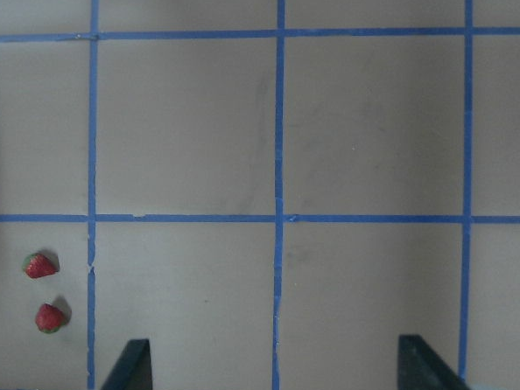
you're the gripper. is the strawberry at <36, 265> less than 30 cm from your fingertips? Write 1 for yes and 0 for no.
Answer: 0
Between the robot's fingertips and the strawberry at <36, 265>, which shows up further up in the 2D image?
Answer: the strawberry at <36, 265>
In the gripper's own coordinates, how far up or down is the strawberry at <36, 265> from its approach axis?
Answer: 6.0 cm down
